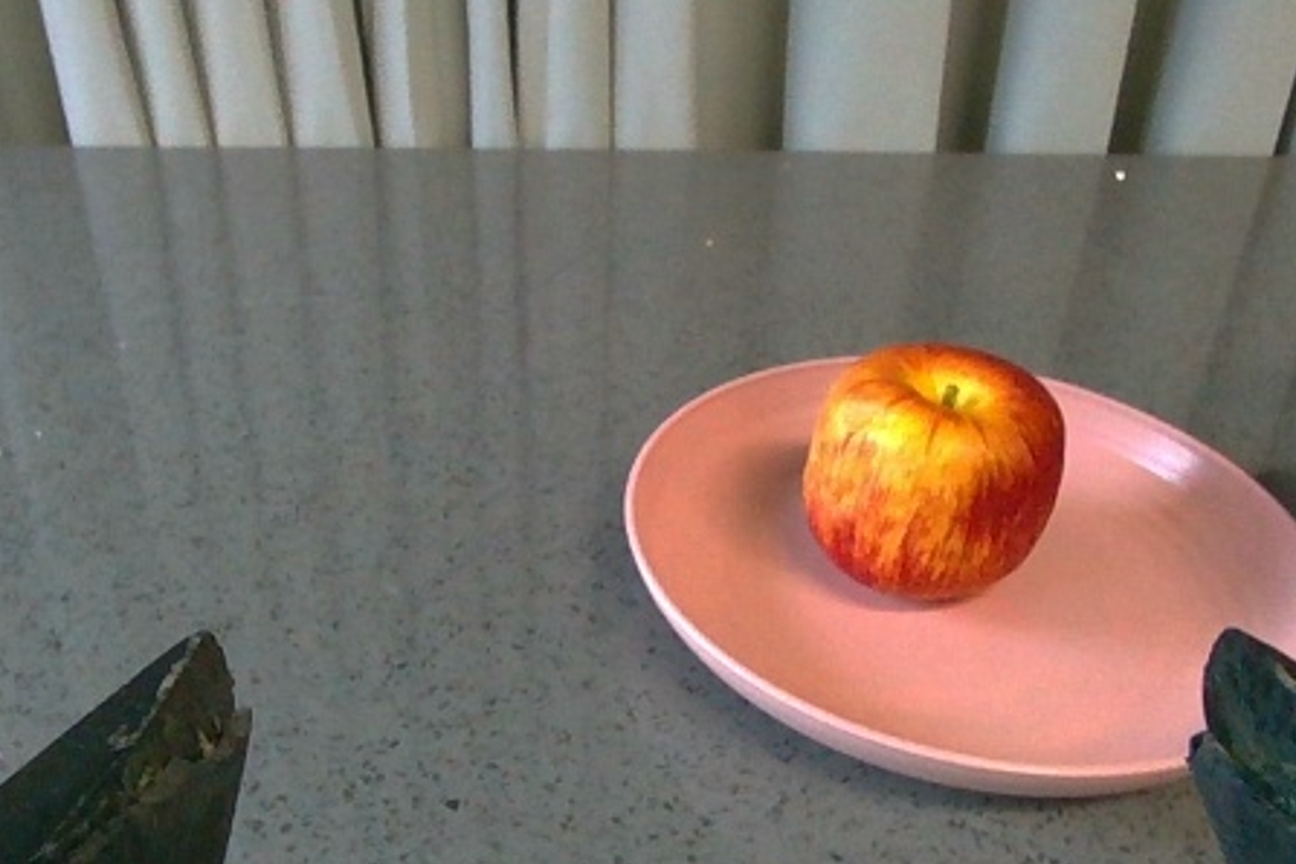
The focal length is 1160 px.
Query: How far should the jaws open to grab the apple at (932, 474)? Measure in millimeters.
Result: about 67 millimeters
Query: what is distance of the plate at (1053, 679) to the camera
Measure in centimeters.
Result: about 31.0 centimeters
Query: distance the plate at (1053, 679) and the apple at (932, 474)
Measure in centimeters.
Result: about 6.7 centimeters
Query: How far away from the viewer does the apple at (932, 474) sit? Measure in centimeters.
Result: about 30.0 centimeters
